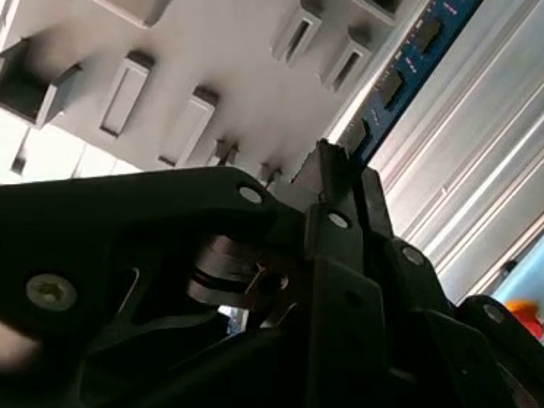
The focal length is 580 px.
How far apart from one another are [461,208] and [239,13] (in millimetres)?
214

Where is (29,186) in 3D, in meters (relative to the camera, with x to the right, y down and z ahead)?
(-0.038, -0.003, 0.093)

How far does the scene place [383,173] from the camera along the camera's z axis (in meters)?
0.421

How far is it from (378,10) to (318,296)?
266 millimetres

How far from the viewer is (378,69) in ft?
1.248

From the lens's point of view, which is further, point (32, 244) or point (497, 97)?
point (497, 97)

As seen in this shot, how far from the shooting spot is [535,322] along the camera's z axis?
412 mm

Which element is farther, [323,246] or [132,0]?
[132,0]

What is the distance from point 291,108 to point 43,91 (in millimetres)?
165

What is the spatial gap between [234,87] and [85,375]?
0.320 m

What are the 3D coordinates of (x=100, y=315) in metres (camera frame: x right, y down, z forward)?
(-0.023, 0.015, 0.077)

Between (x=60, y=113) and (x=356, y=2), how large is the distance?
0.211 metres

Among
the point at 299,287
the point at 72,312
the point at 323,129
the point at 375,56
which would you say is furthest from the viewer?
the point at 323,129

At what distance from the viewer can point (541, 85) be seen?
385 millimetres

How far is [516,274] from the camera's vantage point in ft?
1.365

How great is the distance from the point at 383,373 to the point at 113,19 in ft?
1.114

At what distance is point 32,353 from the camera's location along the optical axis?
0.233 feet

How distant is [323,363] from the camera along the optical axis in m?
0.080

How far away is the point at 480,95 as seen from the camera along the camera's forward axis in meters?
0.390

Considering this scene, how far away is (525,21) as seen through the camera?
1.199 ft

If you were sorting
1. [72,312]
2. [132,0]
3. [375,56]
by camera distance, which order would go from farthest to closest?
1. [375,56]
2. [132,0]
3. [72,312]

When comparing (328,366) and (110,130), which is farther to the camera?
(110,130)

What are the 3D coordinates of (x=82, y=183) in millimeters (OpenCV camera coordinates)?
(-32, -3, 99)
